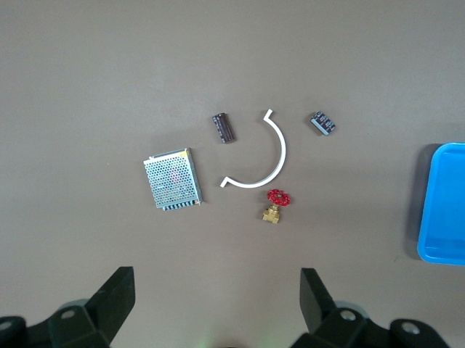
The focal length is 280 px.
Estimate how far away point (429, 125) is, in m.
0.595
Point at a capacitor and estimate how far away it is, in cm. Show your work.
Location: (224, 128)
Opposite edges: (218, 114), (230, 142)
Apparent size = √((230 − 218)² + (142 − 114)²) = 30 px
Physical size ≈ 6.5 cm
Distance = focal length × physical size / apparent size = 280 × 6.5 / 30 = 60.7 cm
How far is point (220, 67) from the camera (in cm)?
60.6
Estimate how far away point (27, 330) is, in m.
0.102
